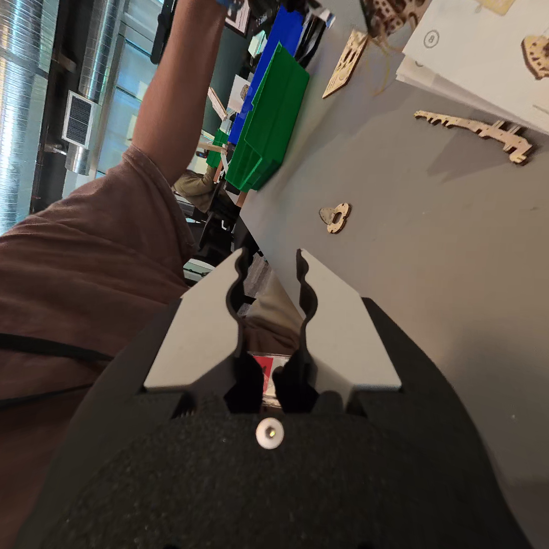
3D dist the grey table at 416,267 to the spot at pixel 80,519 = 0.180 metres
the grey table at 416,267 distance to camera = 0.156 metres
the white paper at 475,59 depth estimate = 0.106 metres
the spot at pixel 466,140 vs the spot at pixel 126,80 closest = The spot at pixel 466,140
